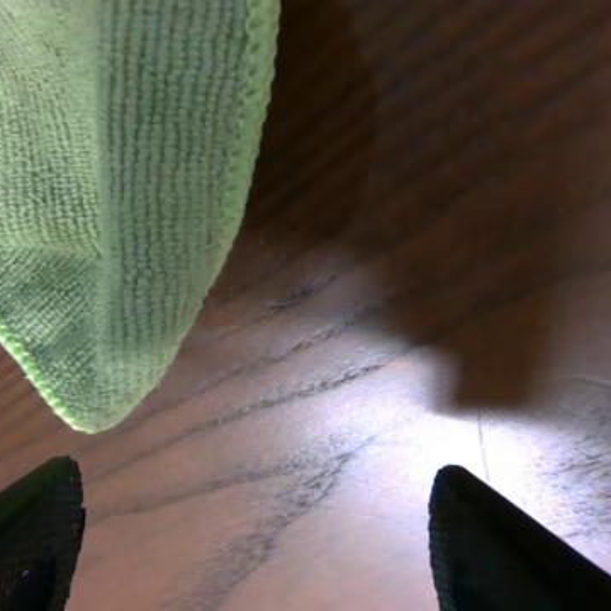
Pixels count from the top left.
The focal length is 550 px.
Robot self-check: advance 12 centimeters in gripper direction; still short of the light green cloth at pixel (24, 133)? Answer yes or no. no
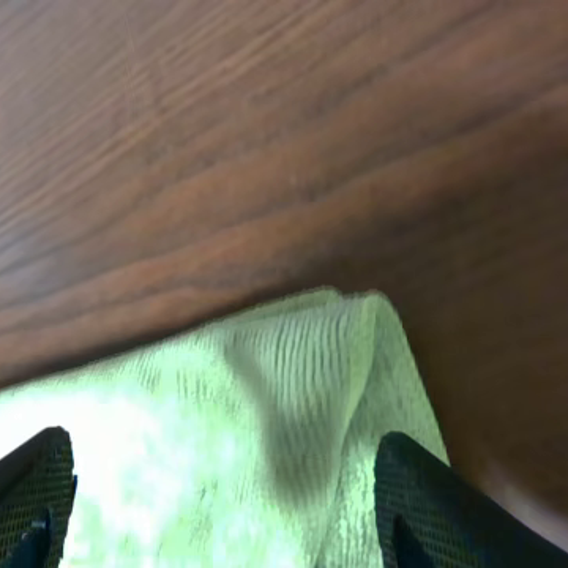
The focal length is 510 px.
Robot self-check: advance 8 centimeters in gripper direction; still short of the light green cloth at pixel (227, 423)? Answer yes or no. no
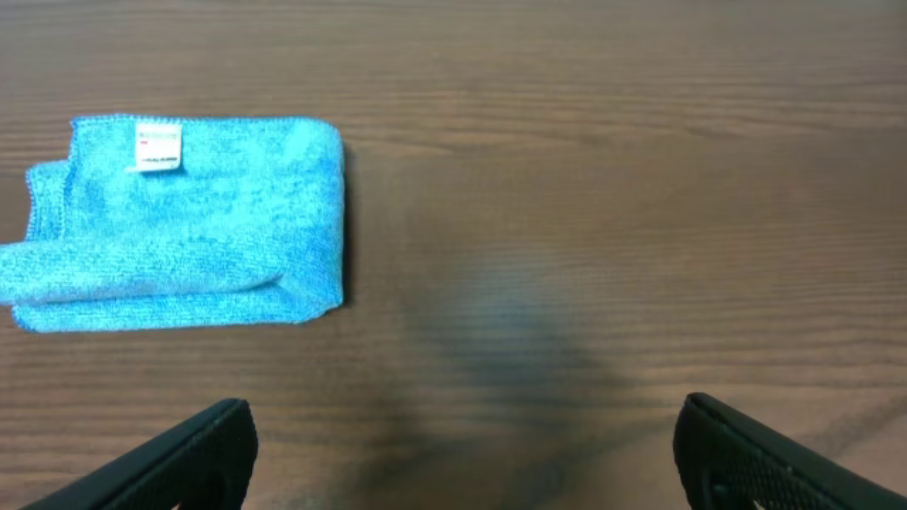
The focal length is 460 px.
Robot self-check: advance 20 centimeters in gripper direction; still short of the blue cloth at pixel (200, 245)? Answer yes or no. no
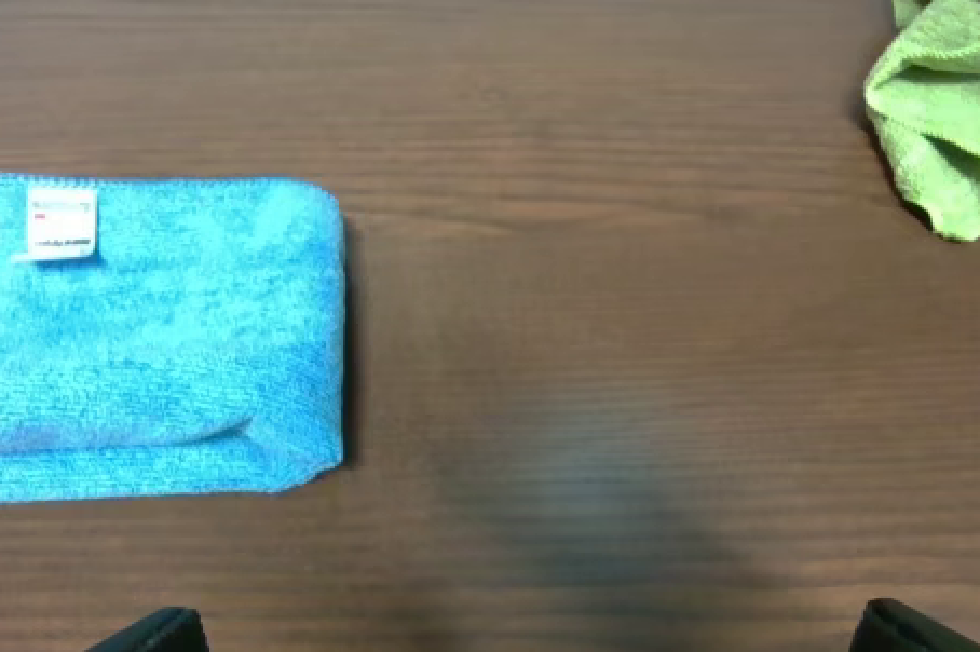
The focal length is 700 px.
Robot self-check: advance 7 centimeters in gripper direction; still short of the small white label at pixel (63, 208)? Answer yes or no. yes
